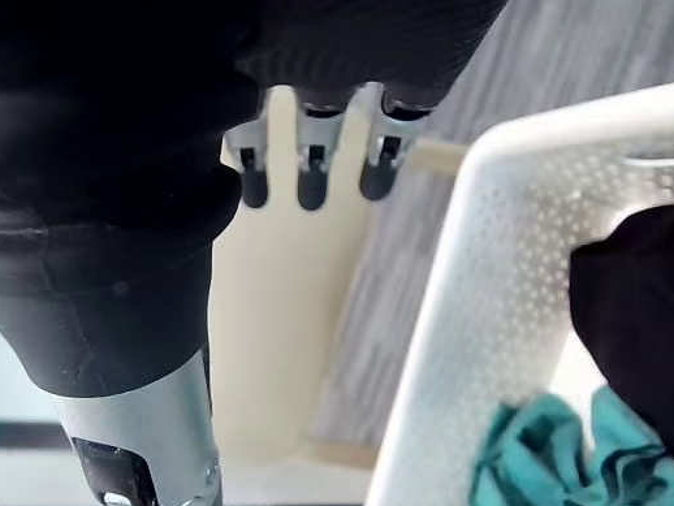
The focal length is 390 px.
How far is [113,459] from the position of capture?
0.07 m

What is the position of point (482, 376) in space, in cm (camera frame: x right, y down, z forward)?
(10.3, 8.9, 29.0)

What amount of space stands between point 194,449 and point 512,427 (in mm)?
277

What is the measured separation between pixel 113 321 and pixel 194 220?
0.78 inches

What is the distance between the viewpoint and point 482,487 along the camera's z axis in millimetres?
290

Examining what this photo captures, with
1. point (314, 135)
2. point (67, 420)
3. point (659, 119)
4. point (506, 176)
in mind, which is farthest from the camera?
point (506, 176)

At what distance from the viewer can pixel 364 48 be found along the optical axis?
0.07 m

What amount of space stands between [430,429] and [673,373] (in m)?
0.14

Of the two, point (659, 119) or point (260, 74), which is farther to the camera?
point (659, 119)

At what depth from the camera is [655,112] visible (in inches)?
7.69

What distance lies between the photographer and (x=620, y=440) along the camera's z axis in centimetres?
25.1

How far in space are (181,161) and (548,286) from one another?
0.30 metres

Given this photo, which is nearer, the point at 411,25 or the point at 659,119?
the point at 411,25

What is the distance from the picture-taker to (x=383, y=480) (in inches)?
10.42

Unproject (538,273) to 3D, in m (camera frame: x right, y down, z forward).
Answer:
(0.140, 0.015, 0.292)

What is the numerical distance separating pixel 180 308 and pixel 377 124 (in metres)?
0.10

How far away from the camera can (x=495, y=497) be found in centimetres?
27.9

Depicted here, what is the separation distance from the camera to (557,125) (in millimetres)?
230

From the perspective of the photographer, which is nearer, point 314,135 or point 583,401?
point 314,135

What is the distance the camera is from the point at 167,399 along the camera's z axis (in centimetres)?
7.2

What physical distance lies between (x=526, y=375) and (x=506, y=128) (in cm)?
17.8

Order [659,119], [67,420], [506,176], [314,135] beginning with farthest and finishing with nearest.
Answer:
1. [506,176]
2. [659,119]
3. [314,135]
4. [67,420]

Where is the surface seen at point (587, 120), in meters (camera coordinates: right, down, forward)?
(0.128, -0.068, 0.218)
